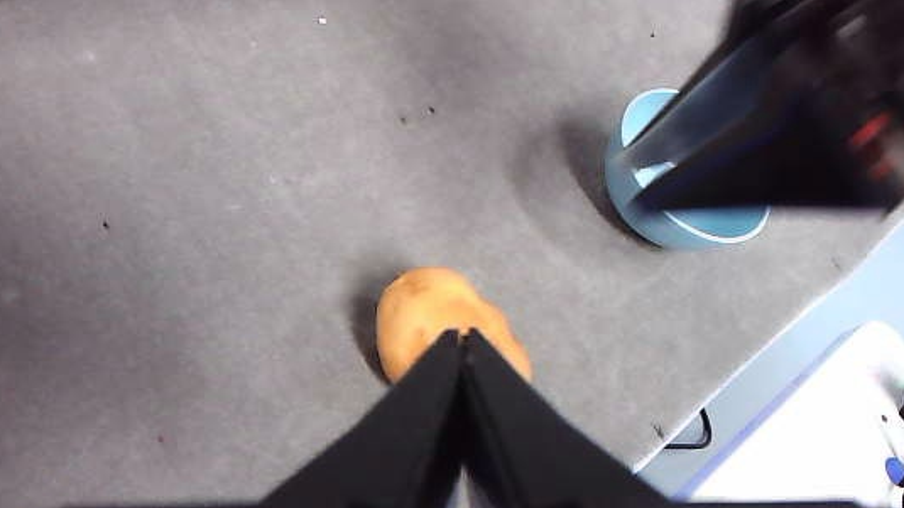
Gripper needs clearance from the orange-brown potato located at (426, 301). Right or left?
right

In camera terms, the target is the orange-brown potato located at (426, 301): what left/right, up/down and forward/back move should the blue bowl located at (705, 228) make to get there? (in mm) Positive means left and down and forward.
[+175, +33, -111]

